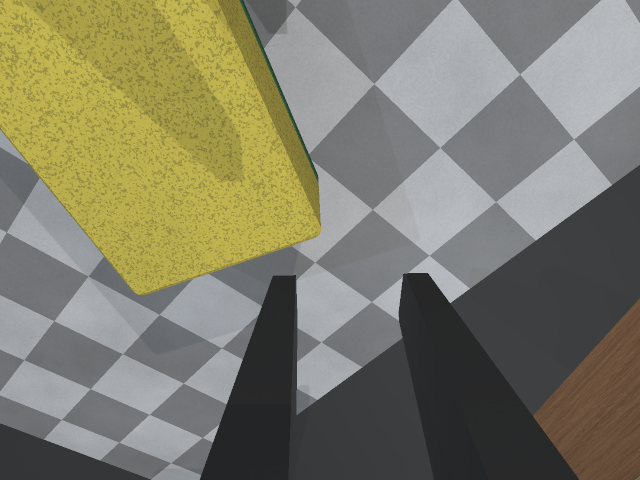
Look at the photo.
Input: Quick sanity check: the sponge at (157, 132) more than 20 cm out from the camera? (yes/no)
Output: no
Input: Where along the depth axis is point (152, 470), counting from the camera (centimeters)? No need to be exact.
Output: about 28 cm
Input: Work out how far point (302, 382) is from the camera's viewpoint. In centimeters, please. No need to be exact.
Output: about 24 cm
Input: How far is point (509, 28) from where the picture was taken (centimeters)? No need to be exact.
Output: about 14 cm
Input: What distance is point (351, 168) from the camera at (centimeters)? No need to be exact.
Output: about 17 cm
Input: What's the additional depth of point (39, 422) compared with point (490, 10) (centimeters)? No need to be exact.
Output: about 11 cm
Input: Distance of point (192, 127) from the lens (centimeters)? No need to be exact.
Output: about 12 cm
